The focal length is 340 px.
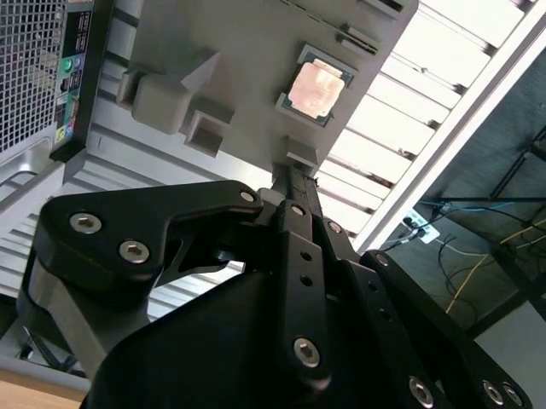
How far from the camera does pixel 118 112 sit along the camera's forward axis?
35.3 cm

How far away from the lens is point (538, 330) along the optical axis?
1.479 metres

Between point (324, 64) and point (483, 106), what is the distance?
16.8cm

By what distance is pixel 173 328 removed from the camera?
6.3 centimetres

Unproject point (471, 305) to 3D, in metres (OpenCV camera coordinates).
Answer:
(0.989, 0.509, 1.656)

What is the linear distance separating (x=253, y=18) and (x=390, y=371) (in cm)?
30.6

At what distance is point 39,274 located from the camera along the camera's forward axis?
72 millimetres

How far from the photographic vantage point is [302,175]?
0.166 meters

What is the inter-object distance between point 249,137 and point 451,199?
46.17 inches

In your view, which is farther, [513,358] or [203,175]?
[513,358]

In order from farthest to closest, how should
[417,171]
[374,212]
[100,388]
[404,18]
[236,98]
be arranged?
[374,212] → [417,171] → [236,98] → [404,18] → [100,388]

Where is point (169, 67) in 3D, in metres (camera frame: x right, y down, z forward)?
(-0.098, -0.130, 0.323)

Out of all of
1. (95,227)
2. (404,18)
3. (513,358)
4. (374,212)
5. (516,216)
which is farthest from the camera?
(513,358)

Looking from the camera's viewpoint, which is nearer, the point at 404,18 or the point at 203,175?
the point at 404,18

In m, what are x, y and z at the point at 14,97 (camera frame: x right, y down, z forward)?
(-0.184, -0.075, 0.238)

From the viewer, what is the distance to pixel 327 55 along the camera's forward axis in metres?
0.300

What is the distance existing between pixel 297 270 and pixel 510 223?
1605 mm

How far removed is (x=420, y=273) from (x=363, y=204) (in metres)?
1.334

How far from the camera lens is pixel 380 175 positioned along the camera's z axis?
38.0 cm

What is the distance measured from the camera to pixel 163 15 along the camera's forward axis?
0.983ft

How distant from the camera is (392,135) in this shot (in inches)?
13.98

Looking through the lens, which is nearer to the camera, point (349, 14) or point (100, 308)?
point (100, 308)
